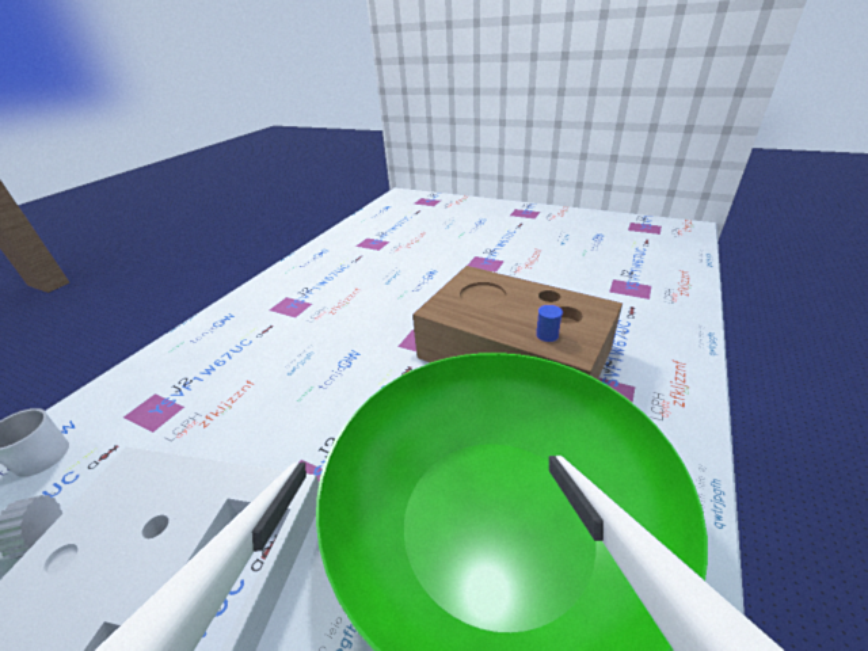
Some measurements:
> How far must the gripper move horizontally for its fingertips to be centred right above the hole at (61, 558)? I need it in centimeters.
24.8
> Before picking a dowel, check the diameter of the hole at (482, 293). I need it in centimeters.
4.8
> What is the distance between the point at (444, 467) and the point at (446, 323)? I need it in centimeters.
13.0
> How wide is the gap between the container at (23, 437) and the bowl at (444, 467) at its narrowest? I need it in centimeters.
26.4
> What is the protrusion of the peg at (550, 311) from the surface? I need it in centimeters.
2.6
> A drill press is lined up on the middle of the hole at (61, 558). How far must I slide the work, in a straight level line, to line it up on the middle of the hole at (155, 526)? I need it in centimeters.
5.5
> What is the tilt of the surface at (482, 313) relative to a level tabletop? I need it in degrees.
4
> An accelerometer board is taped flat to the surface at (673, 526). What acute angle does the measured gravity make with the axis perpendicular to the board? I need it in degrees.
62
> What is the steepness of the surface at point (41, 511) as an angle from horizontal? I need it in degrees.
90
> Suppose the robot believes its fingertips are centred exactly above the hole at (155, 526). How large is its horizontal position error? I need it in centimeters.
20.2
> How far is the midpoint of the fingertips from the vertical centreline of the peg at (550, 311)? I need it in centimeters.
22.6
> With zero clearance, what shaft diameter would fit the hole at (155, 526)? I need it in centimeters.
1.6
